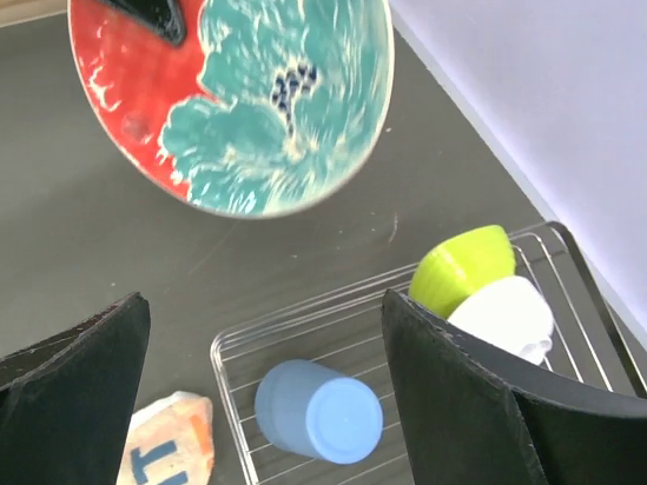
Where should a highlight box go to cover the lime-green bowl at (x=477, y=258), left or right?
right
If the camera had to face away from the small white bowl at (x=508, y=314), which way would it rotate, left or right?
left
